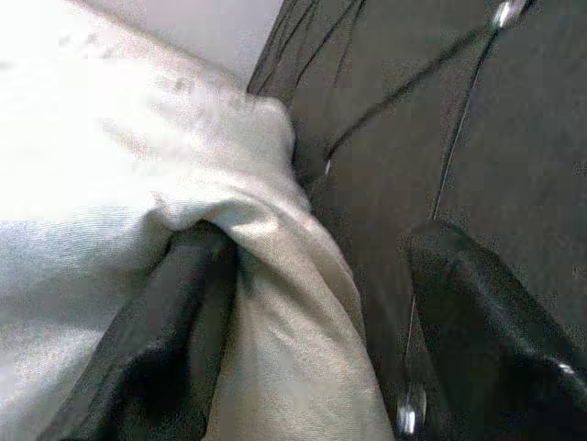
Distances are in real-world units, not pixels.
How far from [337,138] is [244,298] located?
308 mm

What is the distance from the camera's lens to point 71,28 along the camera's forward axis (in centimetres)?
92.5

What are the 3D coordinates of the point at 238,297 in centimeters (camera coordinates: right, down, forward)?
(-1.4, 1.9, 9.0)

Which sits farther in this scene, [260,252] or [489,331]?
[260,252]

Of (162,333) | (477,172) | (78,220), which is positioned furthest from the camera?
(477,172)

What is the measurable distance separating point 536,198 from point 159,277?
0.511ft

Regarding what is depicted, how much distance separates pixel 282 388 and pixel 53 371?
4.9cm

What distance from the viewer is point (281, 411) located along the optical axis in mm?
87

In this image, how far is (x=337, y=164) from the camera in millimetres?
351

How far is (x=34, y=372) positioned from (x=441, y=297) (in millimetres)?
86

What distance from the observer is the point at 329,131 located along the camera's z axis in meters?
0.40

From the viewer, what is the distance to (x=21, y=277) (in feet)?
0.26

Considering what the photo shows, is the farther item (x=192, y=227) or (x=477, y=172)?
(x=477, y=172)

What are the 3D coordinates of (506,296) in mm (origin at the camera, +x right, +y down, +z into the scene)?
(37, 14, 65)

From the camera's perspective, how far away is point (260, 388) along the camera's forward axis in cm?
8.9

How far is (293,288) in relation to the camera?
0.09m

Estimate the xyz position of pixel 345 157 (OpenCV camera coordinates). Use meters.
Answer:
(0.047, -0.055, 0.345)

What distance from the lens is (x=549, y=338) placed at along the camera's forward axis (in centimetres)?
5.9

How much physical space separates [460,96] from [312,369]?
205 millimetres

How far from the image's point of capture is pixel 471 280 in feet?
0.23

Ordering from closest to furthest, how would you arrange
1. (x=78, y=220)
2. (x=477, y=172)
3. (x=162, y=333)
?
(x=162, y=333)
(x=78, y=220)
(x=477, y=172)

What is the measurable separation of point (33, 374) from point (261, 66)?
3.553ft
